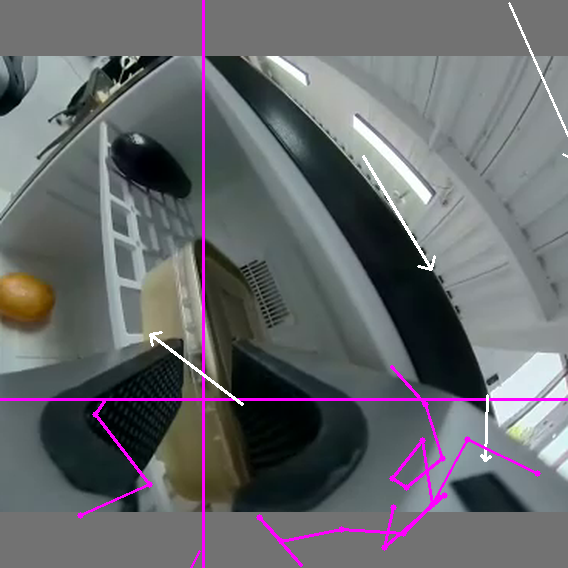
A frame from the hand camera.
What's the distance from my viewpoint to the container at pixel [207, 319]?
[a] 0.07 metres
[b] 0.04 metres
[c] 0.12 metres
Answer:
[c]
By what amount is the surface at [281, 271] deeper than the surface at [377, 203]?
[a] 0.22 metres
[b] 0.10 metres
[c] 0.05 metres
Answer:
[a]
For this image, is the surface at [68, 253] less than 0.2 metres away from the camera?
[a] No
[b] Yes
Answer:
[a]
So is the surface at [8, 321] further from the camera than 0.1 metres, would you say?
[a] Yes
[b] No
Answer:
[a]
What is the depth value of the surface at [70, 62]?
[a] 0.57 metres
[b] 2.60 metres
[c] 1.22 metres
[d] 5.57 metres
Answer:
[c]
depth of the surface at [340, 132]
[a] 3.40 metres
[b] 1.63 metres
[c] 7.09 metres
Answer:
[a]
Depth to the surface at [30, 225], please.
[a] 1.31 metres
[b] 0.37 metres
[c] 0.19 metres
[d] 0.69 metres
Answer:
[c]
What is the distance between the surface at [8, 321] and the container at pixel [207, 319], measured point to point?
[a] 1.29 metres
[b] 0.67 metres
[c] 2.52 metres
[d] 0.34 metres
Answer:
[d]
